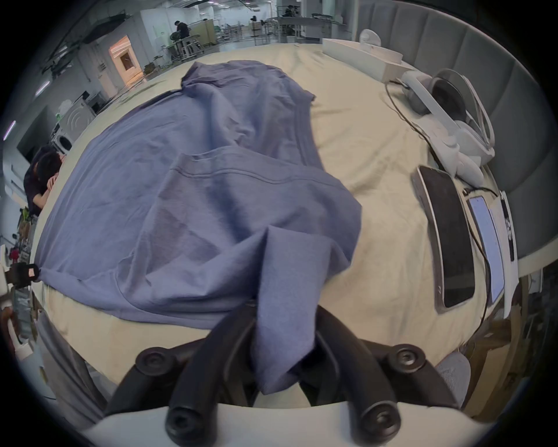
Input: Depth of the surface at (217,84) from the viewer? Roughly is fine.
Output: 9 in
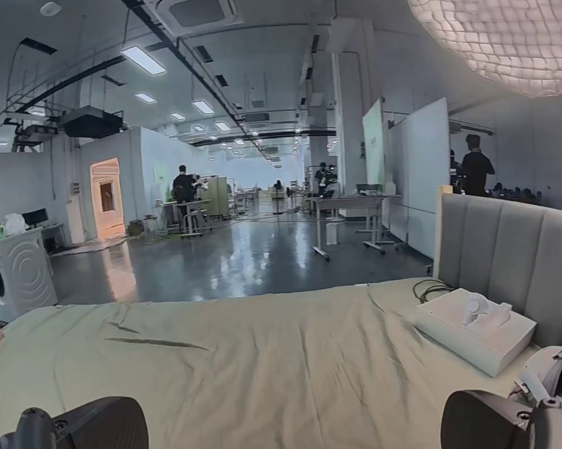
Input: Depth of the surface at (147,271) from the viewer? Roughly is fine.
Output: 131 in
